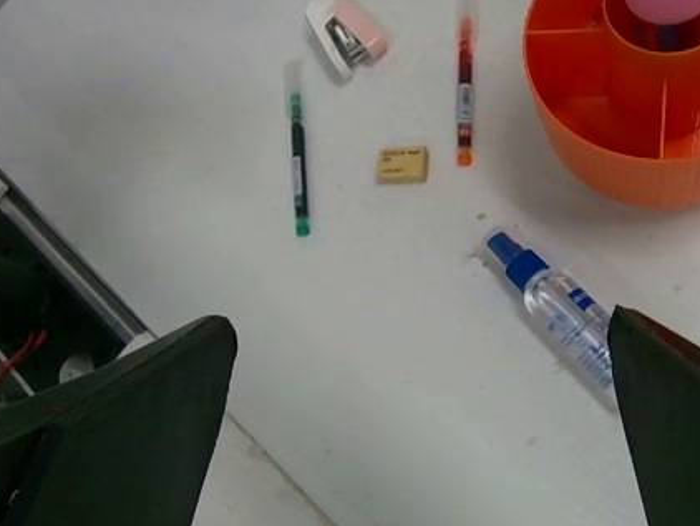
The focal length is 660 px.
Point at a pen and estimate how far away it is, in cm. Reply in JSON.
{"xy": [294, 87], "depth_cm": 50.1}
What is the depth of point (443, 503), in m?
0.382
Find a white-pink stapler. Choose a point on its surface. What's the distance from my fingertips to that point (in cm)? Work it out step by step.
Where the fingertips would meet: pixel (420, 326), depth ~ 14.9 cm
White-pink stapler: pixel (352, 38), depth ~ 47.4 cm
Forward = object depth - fingertip depth = 47.4 - 14.9 = 32.5 cm
Right of the fingertips ~ -6.0 cm
Down from the fingertips ~ -16.6 cm
Distance = sqrt(forward**2 + right**2 + down**2) = sqrt(32.5**2 + (-6.0)**2 + (-16.6)**2) = 37.0 cm
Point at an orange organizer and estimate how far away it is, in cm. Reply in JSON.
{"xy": [641, 125], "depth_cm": 36.4}
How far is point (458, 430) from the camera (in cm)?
39.2
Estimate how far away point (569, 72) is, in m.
0.373
